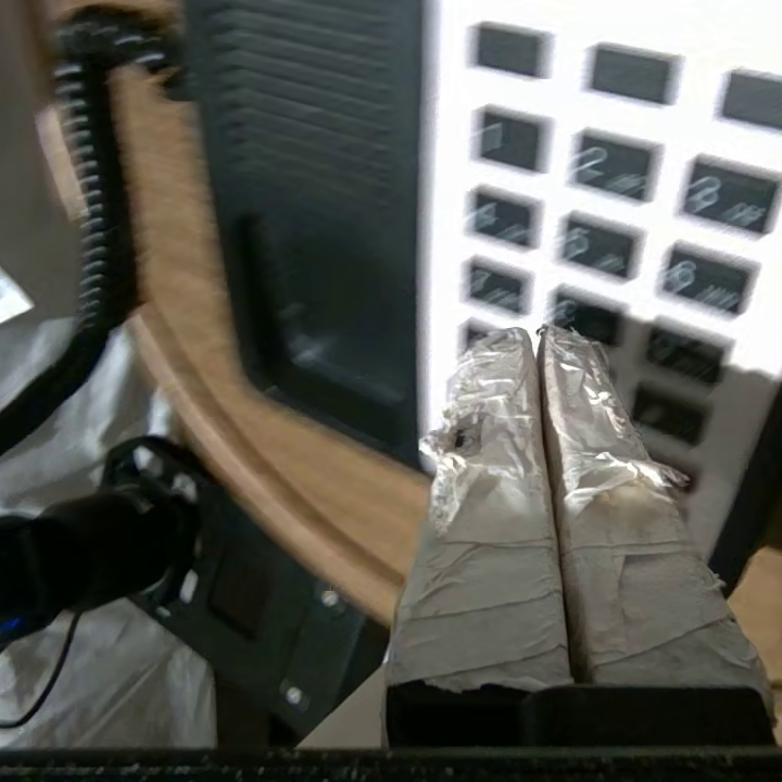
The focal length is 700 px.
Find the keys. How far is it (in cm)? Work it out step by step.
Position in the image: (612, 162)
Opposite edges: (575, 157), (649, 176)
Apparent size = √((649 - 575)² + (176 - 157)²) = 76 px
Actual size ≈ 1.4 cm
Distance = focal length · actual size / apparent size = 700 · 1.4 / 76 = 12.9 cm
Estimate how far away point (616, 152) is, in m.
0.122
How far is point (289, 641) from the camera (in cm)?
52.7
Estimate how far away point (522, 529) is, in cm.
8.7
